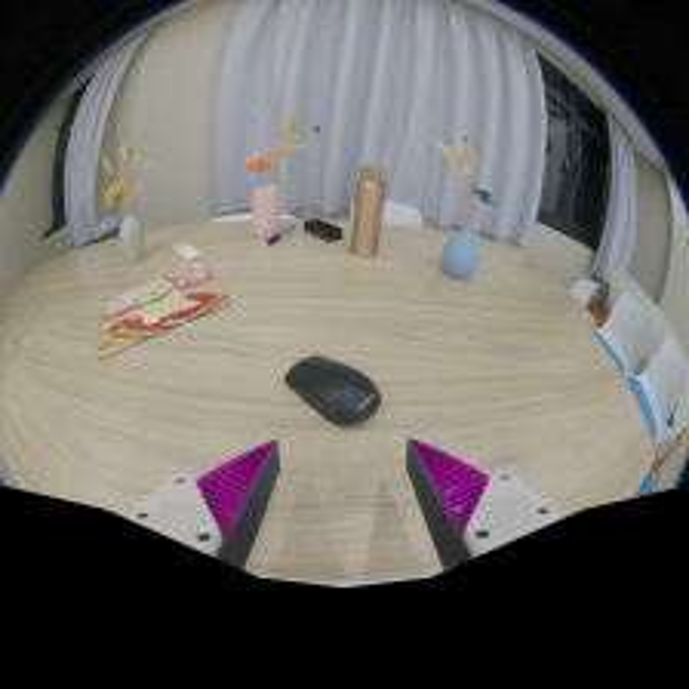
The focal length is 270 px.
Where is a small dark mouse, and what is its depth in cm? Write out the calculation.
Pixel: (342, 395)
Edge pixels: (318, 408), (350, 370)
Apparent size = √((350 - 318)² + (408 - 370)²) = 50 px
True size ≈ 5.1 cm
Depth = focal length × true size / apparent size = 270 × 5.1 / 50 = 27.5 cm
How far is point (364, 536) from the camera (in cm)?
18.1
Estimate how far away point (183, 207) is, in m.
1.062
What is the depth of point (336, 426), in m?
0.266
